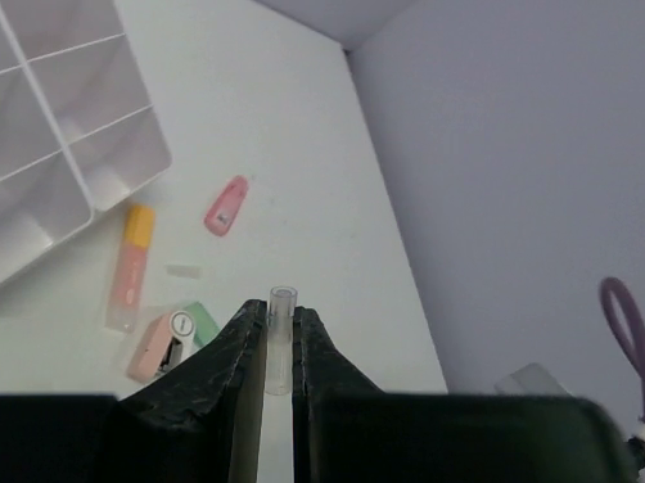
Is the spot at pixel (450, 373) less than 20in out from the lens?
no
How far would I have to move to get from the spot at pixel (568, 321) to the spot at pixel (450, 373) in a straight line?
approx 7.7in
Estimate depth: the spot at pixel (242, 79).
The camera is 25.7in from the spot at pixel (242, 79).
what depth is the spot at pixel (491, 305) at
The depth is 29.5in.
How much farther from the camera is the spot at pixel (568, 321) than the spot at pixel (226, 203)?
5.7in more distance.
